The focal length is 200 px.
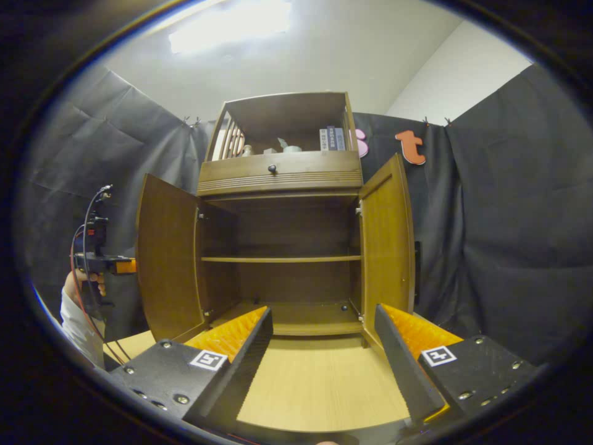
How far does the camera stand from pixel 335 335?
0.69m

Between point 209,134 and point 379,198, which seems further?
point 209,134

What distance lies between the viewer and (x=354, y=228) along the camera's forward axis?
75.4cm

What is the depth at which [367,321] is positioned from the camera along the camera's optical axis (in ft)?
1.75

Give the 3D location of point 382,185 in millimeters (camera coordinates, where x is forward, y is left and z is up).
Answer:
(421, -199, 101)

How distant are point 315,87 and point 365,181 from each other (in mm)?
1842

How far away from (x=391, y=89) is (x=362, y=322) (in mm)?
2761

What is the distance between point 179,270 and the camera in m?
0.53

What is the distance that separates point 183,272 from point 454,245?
1301 millimetres

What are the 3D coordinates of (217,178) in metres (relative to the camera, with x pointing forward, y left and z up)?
(0.643, 0.280, 0.172)

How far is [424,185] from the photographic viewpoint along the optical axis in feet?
3.17

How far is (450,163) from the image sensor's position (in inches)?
36.76

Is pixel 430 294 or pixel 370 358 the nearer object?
pixel 370 358

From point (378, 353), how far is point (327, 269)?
0.55 m

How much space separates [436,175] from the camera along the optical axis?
0.95 metres

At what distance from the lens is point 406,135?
1.03 metres

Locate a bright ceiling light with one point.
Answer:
(230, 28)
